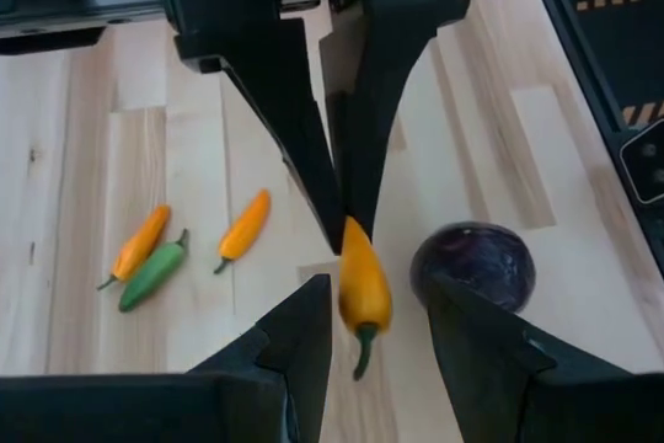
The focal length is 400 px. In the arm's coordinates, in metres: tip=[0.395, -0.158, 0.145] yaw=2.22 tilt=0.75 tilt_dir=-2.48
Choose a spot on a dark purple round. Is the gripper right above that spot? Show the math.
Dark purple round: at (475, 251)
Where the gripper would land: (380, 295)
Gap right in the image ≈ 0.057 m
Gap up in the image ≈ 0.044 m
Image right, in the arm's axes = (cos(yaw), sin(yaw)) = (cos(2.22), sin(2.22)) = (-0.605, 0.797)
Image up, in the arm's axes = (-sin(yaw), cos(yaw)) = (-0.797, -0.605)
Move = gap right · image right + gap up · image up = 0.057 · (-0.605, 0.797) + 0.044 · (-0.797, -0.605) = (-0.070, 0.019) m
New position = tip + move = (0.395, -0.158) + (-0.070, 0.019) = (0.325, -0.139) m
Distance to move = √((-0.070)² + 0.019²) = 0.073 m
Lined up (within 0.02 m)? 0.073 ≥ 0.02, so no
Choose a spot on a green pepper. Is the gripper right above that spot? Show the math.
Green pepper: at (169, 256)
Where the gripper would land: (380, 295)
Gap right in the image ≈ -0.125 m
Gap up in the image ≈ 0.057 m
Image right, in the arm's axes = (cos(yaw), sin(yaw)) = (cos(2.22), sin(2.22)) = (-0.605, 0.797)
Image up, in the arm's axes = (-sin(yaw), cos(yaw)) = (-0.797, -0.605)
Move = gap right · image right + gap up · image up = -0.125 · (-0.605, 0.797) + 0.057 · (-0.797, -0.605) = (0.030, -0.134) m
New position = tip + move = (0.395, -0.158) + (0.030, -0.134) = (0.425, -0.292) m
Distance to move = √(0.030² + (-0.134)²) = 0.137 m
Lined up (within 0.02 m)? 0.137 ≥ 0.02, so no
